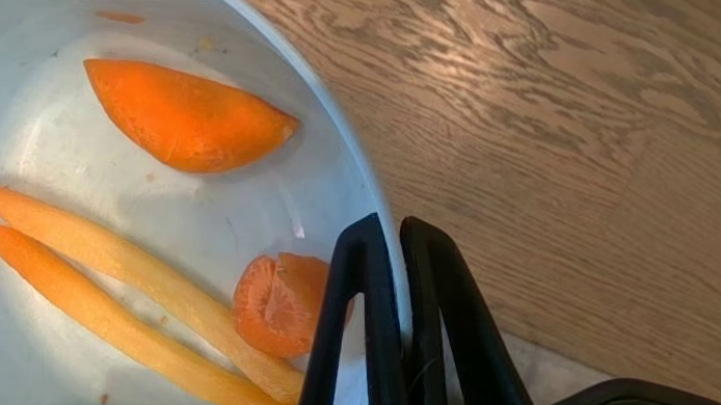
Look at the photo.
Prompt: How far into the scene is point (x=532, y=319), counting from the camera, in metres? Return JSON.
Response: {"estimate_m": 0.762}

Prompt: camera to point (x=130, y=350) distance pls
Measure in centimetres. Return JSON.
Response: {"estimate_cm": 15.6}

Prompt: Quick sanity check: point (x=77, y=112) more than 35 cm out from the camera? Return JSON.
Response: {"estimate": false}

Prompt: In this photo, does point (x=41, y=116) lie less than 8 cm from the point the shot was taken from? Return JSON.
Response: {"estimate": false}

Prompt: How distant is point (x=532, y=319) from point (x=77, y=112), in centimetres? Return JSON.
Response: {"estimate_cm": 67.9}

